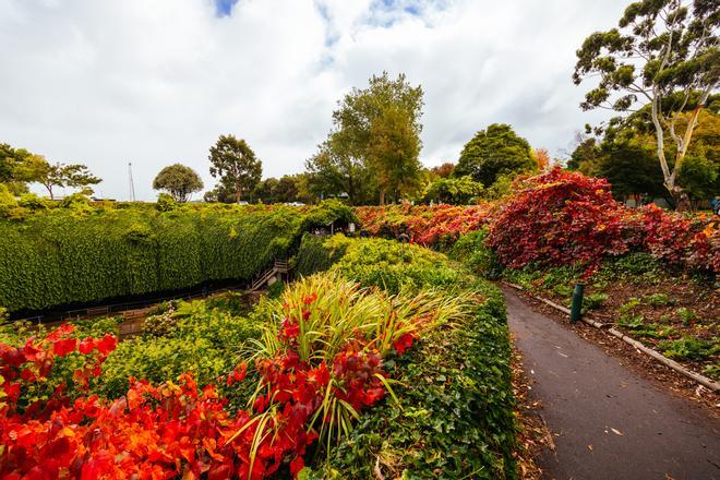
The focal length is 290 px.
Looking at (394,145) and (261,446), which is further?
(394,145)

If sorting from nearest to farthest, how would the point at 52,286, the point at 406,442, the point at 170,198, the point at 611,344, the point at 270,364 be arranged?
the point at 406,442
the point at 270,364
the point at 611,344
the point at 52,286
the point at 170,198

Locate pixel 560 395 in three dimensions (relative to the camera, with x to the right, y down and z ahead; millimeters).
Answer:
(2511, 1950, 3588)

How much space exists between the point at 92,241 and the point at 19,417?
14361 millimetres

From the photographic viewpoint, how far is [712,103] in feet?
51.8

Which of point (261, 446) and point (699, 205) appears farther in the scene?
point (699, 205)

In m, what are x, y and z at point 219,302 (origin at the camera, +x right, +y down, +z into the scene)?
(-6.76, 3.02, 13.79)

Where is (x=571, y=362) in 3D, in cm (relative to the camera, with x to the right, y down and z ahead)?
(321, 187, 435)

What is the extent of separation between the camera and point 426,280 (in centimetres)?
445

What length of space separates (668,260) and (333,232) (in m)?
13.0

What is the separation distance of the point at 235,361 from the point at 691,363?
611 centimetres

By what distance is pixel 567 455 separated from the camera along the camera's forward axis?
106 inches

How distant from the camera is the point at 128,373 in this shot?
12.2 feet

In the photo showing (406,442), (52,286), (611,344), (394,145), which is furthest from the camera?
(394,145)

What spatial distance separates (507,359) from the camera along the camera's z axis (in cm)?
298

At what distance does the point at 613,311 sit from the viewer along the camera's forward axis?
18.4 feet

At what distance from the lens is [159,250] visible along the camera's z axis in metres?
14.3

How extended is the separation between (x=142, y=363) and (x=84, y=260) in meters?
12.6

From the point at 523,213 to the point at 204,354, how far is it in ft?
31.3

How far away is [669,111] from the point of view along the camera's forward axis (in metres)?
14.5

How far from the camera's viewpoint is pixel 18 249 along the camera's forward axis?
1134 centimetres

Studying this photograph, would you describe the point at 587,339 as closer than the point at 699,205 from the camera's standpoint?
Yes

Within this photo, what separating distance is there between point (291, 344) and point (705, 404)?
192 inches
